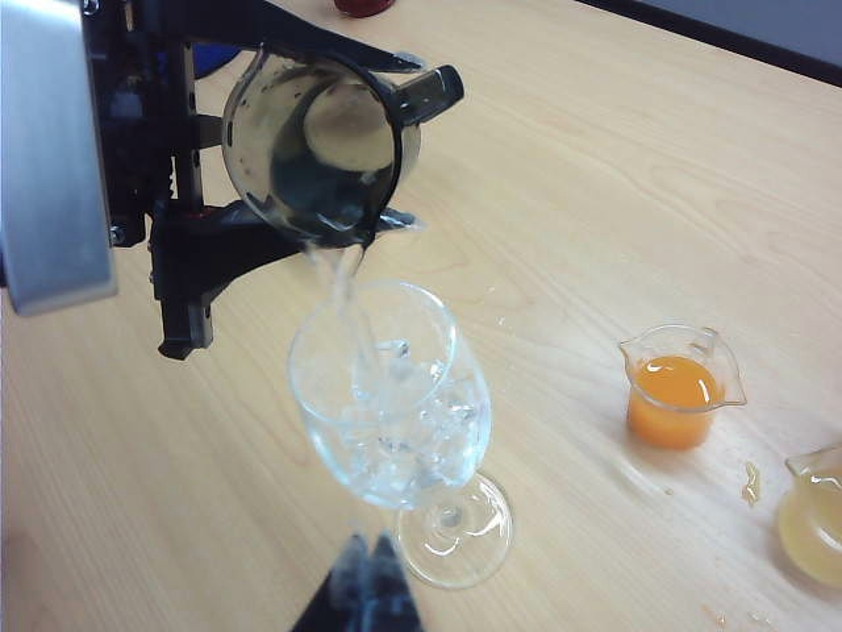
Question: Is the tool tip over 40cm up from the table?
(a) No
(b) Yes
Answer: a

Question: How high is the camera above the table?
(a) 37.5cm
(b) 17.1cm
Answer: a

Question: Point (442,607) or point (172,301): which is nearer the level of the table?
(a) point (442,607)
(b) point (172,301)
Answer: a

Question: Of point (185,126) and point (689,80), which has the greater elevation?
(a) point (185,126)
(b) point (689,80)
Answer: a

